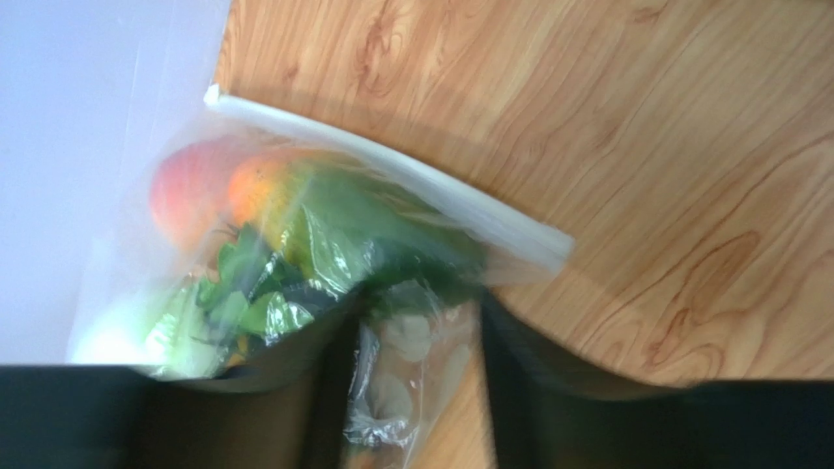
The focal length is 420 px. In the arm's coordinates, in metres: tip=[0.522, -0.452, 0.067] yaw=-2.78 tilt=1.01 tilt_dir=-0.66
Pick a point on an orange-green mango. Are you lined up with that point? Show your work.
Orange-green mango: at (264, 191)
Going straight down, the gripper lands at: (427, 291)
Gap right in the picture ≈ -0.069 m
Gap up in the picture ≈ 0.037 m
Picture right, in the arm's axes = (cos(yaw), sin(yaw)) = (cos(-2.78), sin(-2.78)) = (-0.935, -0.354)
Picture up, in the arm's axes = (-sin(yaw), cos(yaw)) = (0.354, -0.935)
Move = gap right × picture right + gap up × picture up = -0.069 × (-0.935, -0.354) + 0.037 × (0.354, -0.935) = (0.078, -0.010) m
Target = tip + move = (0.522, -0.452) + (0.078, -0.010) = (0.600, -0.462) m
Distance to move = √(0.078² + (-0.010)²) = 0.079 m
Lined up (within 0.02 m)? 0.079 ≥ 0.02, so no
